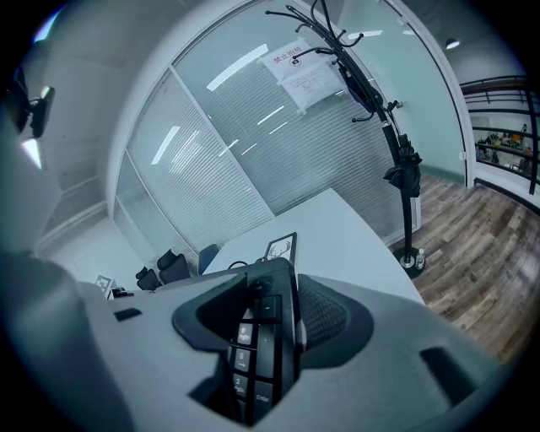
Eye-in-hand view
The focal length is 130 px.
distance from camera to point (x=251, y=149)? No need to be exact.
79 centimetres.
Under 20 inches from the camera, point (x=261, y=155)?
No.
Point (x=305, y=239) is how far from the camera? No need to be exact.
49 centimetres.
